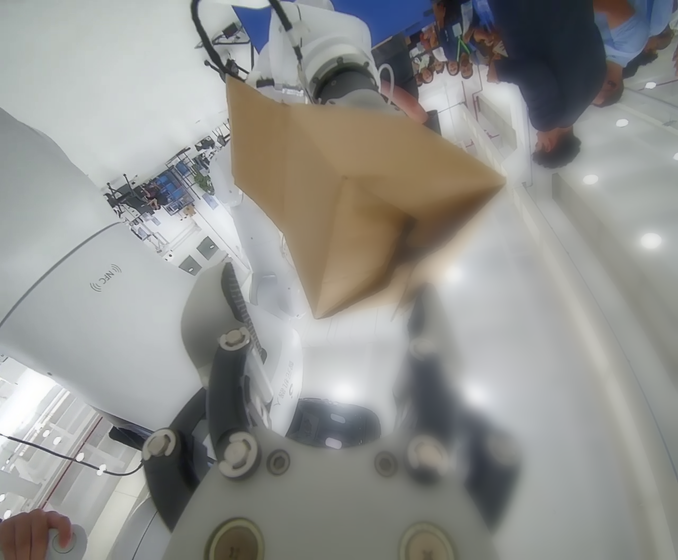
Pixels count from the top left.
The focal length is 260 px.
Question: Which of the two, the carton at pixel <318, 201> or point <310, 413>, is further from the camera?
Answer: point <310, 413>

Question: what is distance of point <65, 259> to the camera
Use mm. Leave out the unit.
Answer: 257

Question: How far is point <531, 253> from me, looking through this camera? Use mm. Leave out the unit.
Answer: 5090

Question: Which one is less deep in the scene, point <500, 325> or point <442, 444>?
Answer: point <442, 444>

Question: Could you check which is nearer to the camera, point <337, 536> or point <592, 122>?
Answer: point <337, 536>

